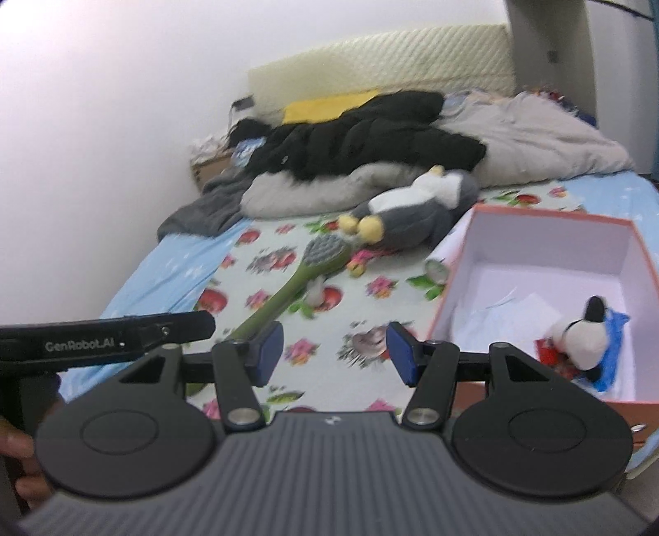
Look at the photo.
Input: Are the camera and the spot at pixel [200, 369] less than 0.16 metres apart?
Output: Yes
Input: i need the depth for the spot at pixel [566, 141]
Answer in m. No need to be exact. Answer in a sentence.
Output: The distance between the lens and the spot at pixel [566, 141] is 0.75 metres.
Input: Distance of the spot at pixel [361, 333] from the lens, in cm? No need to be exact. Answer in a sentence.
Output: The z-distance from the camera to the spot at pixel [361, 333] is 48 centimetres.
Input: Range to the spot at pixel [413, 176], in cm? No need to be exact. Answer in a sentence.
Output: The spot at pixel [413, 176] is at a depth of 76 centimetres.
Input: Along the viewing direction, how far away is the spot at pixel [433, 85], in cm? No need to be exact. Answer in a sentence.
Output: In this image, the depth of the spot at pixel [433, 85] is roughly 170 centimetres.
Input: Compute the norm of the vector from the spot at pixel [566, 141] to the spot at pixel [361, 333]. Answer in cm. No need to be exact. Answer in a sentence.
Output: Taking depth into account, the spot at pixel [566, 141] and the spot at pixel [361, 333] are 93 centimetres apart.
